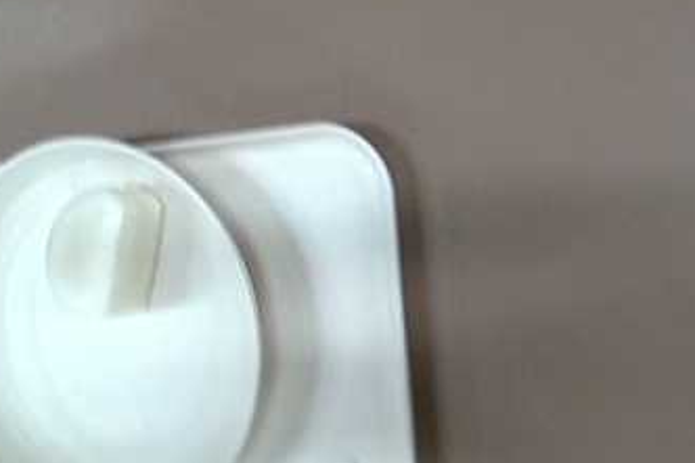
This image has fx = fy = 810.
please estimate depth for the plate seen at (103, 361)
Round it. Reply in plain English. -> The plate seen at (103, 361) has a depth from the camera of 43 cm.
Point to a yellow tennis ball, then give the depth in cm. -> I can't see the yellow tennis ball here.
